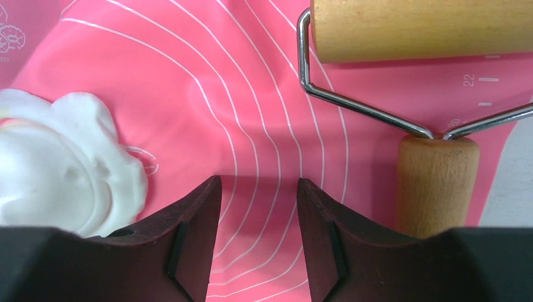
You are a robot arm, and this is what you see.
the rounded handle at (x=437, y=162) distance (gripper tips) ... 3.3 inches
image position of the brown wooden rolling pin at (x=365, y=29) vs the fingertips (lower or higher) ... higher
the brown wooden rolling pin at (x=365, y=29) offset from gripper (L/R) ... 1.4 inches to the right
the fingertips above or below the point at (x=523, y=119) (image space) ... below
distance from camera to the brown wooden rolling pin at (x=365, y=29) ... 3.5 inches
